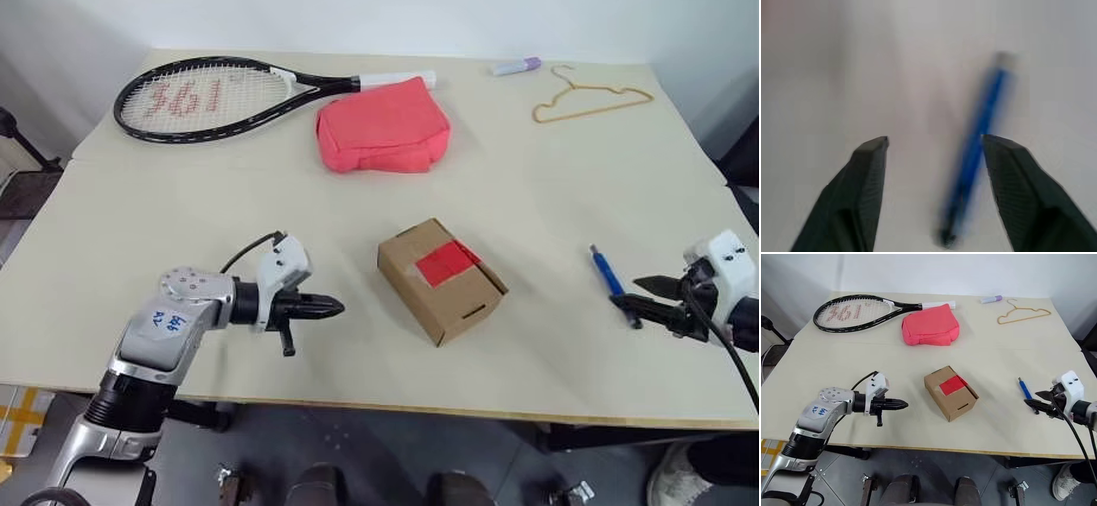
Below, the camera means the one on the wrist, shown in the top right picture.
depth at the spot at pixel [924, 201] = 0.123 meters.
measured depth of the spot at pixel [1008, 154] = 0.074 meters.
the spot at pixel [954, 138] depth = 0.138 meters.
